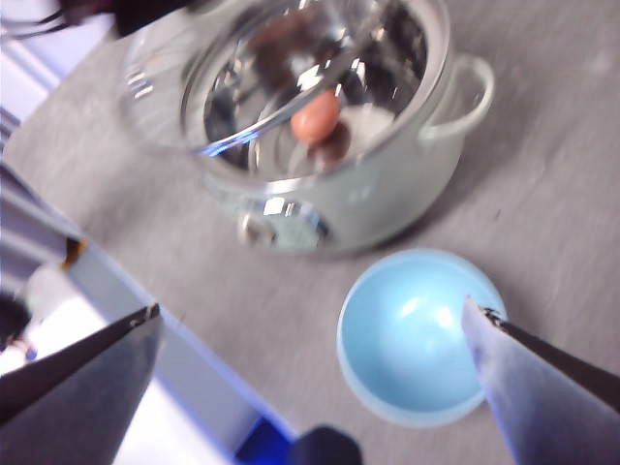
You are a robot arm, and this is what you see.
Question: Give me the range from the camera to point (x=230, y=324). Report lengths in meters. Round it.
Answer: 0.44

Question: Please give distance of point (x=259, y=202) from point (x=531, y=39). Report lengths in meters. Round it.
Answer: 0.35

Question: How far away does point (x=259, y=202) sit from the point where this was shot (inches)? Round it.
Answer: 14

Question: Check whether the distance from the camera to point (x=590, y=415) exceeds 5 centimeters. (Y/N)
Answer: Y

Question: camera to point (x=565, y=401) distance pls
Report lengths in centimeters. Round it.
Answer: 9

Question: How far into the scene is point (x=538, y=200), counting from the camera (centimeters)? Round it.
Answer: 39

